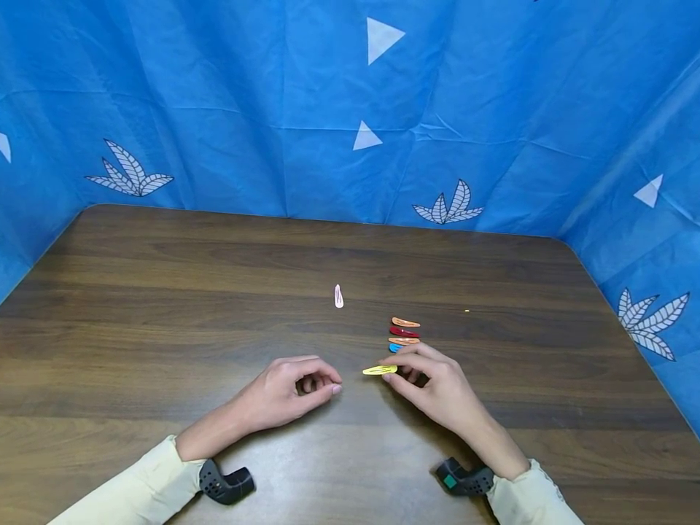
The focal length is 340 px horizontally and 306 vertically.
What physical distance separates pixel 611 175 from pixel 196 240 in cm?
79.1

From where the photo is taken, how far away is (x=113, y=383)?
0.423m

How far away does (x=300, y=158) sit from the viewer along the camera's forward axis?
554 millimetres

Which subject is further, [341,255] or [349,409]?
[341,255]

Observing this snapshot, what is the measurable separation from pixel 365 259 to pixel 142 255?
15.39 inches

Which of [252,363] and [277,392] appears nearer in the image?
[277,392]

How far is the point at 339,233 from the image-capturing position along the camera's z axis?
0.682 meters

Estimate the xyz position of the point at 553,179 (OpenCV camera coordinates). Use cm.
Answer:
(38.3, -17.3, 63.9)

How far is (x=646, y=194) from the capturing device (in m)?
0.578

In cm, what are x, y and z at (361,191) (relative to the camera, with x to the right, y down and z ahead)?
(2.2, -14.9, 63.6)

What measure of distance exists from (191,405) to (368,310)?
0.289 meters

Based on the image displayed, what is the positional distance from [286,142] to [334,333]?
1.116ft

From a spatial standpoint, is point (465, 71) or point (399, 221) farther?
point (399, 221)

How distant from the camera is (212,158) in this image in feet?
1.861

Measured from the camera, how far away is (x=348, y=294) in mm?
571

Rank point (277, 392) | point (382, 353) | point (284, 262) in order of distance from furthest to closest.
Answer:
1. point (284, 262)
2. point (382, 353)
3. point (277, 392)

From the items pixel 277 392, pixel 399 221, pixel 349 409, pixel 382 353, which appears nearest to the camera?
pixel 277 392

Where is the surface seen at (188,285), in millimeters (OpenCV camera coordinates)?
(-266, 42, 545)

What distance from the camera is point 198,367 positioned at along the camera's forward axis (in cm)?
45.6

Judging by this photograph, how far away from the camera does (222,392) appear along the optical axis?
43.5 cm

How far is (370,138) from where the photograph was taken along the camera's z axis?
547mm

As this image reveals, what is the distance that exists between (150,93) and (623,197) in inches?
31.80

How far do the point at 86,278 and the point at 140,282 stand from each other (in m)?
0.081
